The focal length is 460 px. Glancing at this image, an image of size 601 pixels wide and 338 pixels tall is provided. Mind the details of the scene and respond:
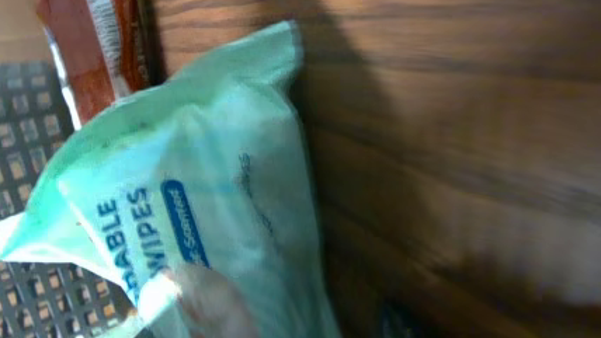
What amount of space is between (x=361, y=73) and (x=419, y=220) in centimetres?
2.7

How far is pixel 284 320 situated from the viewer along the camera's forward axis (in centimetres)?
9.7

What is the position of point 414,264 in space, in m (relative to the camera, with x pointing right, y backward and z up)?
(0.020, -0.083, -0.017)

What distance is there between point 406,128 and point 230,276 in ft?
0.151

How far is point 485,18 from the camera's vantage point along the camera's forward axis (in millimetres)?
58

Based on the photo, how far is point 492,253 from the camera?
0.067m

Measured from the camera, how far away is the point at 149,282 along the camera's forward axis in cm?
8.7

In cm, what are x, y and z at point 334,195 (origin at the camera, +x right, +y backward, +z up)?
(0.7, -10.1, -0.6)

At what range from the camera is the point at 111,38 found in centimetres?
18.9

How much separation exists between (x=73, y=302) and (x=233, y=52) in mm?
552

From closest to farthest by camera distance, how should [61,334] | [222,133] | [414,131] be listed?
[414,131]
[222,133]
[61,334]

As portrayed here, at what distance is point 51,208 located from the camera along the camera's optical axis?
10.4 centimetres

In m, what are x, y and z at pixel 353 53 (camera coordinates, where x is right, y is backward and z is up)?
(0.009, -0.081, 0.020)

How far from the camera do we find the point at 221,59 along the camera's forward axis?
9.8cm

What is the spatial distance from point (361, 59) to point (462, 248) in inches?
1.39

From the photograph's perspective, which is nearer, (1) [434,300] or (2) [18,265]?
(1) [434,300]

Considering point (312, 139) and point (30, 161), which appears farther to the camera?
point (30, 161)

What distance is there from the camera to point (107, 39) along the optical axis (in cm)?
18.8

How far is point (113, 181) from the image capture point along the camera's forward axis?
0.092 metres

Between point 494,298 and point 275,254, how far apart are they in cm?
4.5

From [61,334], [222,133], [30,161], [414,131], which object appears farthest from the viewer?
[61,334]

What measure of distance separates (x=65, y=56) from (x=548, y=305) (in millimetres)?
195

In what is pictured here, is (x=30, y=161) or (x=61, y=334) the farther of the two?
(x=61, y=334)
